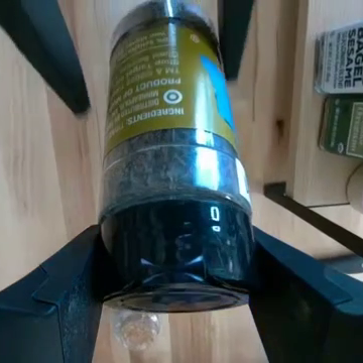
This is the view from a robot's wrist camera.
Depth aside, aligning with the yellow-green label at x=160, y=91 needs a move of 0.5cm to the left and 4.7cm up.
The axial distance from the jaws to the yellow-green label at x=160, y=91 is 0.5cm.
